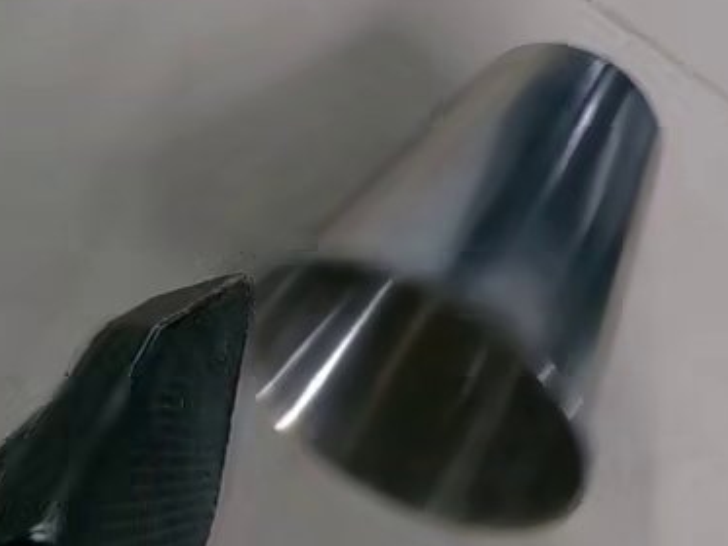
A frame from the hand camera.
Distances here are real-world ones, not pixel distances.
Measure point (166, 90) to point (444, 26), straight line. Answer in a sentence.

distance from point (166, 90) to point (444, 26) is roughly 9.0 centimeters

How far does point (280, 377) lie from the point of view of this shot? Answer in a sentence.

Point (280, 377) appears at a camera distance of 12.8 centimeters.

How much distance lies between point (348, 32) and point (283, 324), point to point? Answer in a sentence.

Taking depth into account, point (348, 32) and point (283, 324) are 9.5 centimeters apart.

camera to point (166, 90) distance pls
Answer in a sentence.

The distance between the camera and point (166, 90) comes out to 16.0 centimeters.

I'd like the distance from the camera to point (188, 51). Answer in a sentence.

Point (188, 51) has a depth from the camera of 16.6 centimeters.

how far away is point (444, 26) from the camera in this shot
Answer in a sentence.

The camera sees point (444, 26) at a depth of 21.4 centimeters.

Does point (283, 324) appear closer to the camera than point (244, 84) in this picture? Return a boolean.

True

